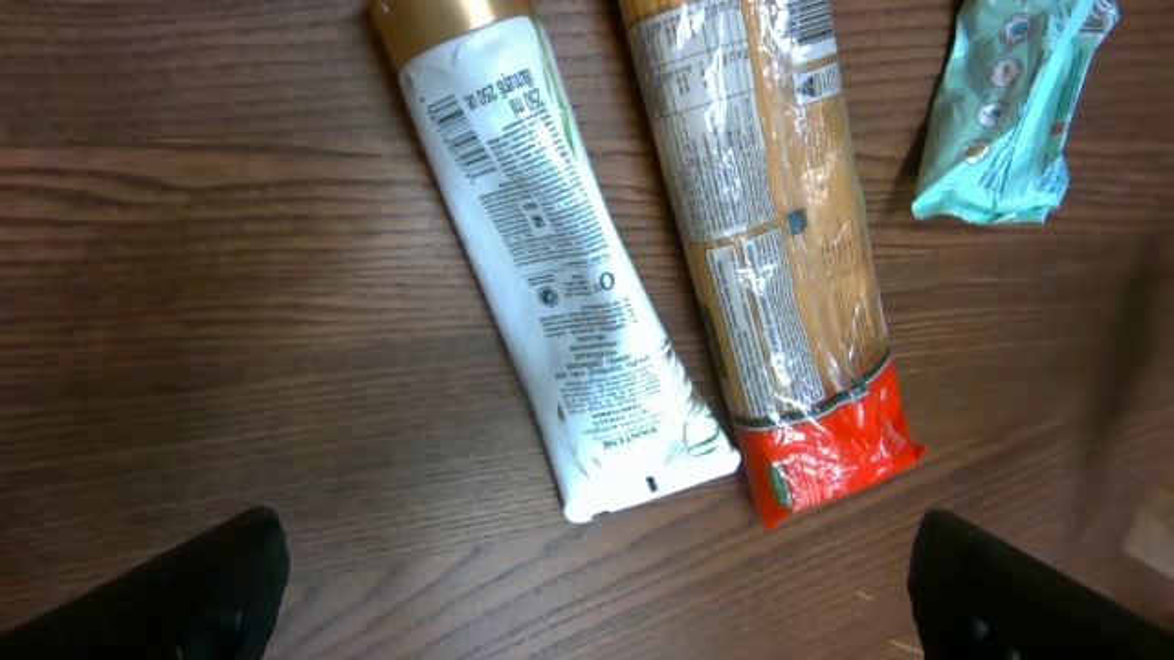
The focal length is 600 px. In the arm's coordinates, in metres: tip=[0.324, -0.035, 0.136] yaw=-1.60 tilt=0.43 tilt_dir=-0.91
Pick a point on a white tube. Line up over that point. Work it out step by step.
White tube: at (549, 275)
Spot straight below the gripper: (460, 349)
Offset right in the picture ≈ 0.026 m
Offset up in the picture ≈ 0.032 m
Picture right, in the arm's axes = (cos(yaw), sin(yaw)) = (cos(-1.60), sin(-1.60)) = (-0.029, -1.000)
Picture up, in the arm's axes = (-sin(yaw), cos(yaw)) = (1.000, -0.029)
Move = offset right · picture right + offset up · picture up = 0.026 · (-0.029, -1.000) + 0.032 · (1.000, -0.029) = (0.031, -0.027) m
Goal = tip + move = (0.324, -0.035) + (0.031, -0.027) = (0.355, -0.062) m
Distance to move = √(0.031² + (-0.027)²) = 0.041 m
Already lined up (within 0.02 m)? 0.041 ≥ 0.02, so no
